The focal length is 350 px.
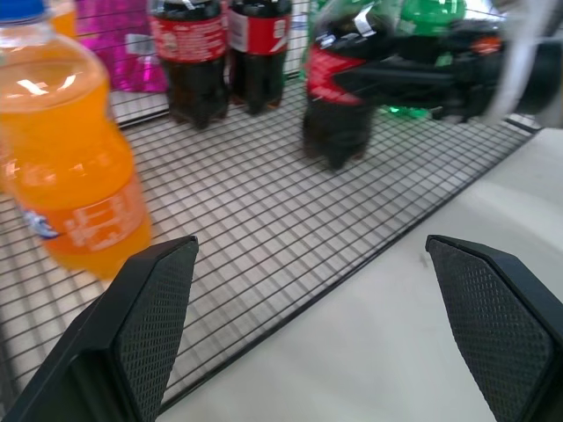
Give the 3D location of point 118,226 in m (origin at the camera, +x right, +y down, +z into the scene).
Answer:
(-0.093, 0.008, 0.197)

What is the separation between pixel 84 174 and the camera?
6.66 inches

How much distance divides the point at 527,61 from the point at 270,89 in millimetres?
218

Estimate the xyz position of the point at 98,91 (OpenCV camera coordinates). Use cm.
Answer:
(-8.4, -5.6, 15.7)

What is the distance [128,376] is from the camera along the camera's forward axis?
6.2cm

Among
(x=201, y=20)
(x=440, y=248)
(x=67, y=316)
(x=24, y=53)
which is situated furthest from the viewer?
(x=201, y=20)

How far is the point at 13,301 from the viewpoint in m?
0.208

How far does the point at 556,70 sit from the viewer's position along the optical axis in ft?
0.667

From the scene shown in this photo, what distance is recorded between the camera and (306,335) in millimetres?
202

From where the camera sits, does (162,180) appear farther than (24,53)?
Yes

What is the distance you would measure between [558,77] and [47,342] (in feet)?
1.099

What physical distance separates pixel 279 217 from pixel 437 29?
23.2 centimetres

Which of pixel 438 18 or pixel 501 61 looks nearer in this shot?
pixel 501 61

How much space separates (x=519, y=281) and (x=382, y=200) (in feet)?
0.731

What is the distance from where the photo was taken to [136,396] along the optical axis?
0.064 meters

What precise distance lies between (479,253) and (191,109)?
29.6 centimetres

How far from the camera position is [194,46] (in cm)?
28.4

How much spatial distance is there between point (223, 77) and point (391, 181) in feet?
0.601

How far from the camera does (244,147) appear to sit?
33.4 cm

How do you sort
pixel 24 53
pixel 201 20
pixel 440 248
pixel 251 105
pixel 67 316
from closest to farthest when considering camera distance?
pixel 440 248
pixel 24 53
pixel 67 316
pixel 201 20
pixel 251 105

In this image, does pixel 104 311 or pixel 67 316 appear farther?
pixel 67 316

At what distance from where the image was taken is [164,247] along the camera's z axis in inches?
3.49

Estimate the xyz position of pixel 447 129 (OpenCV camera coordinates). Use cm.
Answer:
(18.3, -9.2, 37.8)
